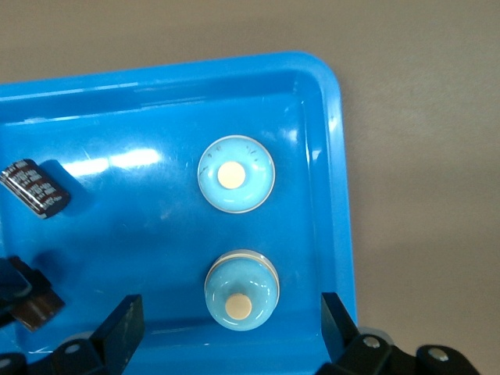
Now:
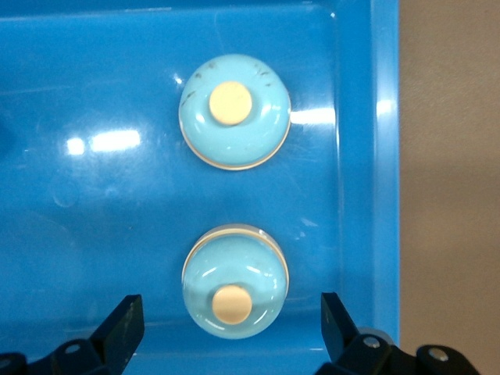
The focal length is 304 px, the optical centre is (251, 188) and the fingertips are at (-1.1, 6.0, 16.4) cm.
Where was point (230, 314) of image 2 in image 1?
[237, 313]
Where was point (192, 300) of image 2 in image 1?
[212, 304]
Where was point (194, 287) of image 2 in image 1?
[212, 295]
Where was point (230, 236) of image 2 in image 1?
[237, 259]
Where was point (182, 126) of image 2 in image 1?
[200, 186]
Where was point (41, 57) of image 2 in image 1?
[103, 139]
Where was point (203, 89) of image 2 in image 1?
[213, 165]
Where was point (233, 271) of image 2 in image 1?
[239, 284]
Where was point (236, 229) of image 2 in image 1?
[240, 254]
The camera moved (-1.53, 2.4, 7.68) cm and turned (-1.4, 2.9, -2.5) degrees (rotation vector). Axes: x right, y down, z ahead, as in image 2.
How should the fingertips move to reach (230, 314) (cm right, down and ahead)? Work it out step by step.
In image 1: (237, 313)
Lens distortion: small
Corrected for the turn = (237, 313) rotated by (1.4, -2.9, 2.5) degrees = (216, 304)
Disparity in x = 216 − 230 = -14 px
Pixels from centre = 216 − 251 = -35 px
Depth = (focal length × move right − pixels from centre × move ahead) ÷ disparity = (304 × (-1.53) − (-35) × 7.68) ÷ (-14) = (-465.12 − (-268.8)) ÷ (-14) = -196.32 ÷ (-14) = 14.0 cm
Right of the camera = (x − centre x) × depth ÷ focal length = (230 − 251) × 14.0 ÷ 304 = -1.0 cm
Down from the camera = (y − centre y) × depth ÷ focal length = (314 − 188) × 14.0 ÷ 304 = 5.8 cm
From the fingertips = (right, down, depth) − fingertips = (-1.0, 5.8, 14.0) − (-1.1, 6.0, 16.4) = (0.1, -0.2, -2.4) cm
Between the fingers? yes
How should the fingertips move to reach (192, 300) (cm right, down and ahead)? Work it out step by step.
In image 1: (212, 304)
Lens distortion: small
Corrected for the turn = (212, 304) rotated by (1.4, -2.9, 2.5) degrees = (192, 294)
Disparity in y = 294 − 300 = -6 px, too small to triangulate
Depth by eye ≈ 15.7 cm
Right of the camera = (x − centre x) × depth ÷ focal length = (192 − 251) × 15.7 ÷ 304 = -3.0 cm
Down from the camera = (y − centre y) × depth ÷ focal length = (300 − 188) × 15.7 ÷ 304 = 5.8 cm
From the fingertips = (right, down, depth) − fingertips = (-3.0, 5.8, 15.7) − (-1.1, 6.0, 16.4) = (-1.9, -0.2, -0.7) cm
Between the fingers? maybe
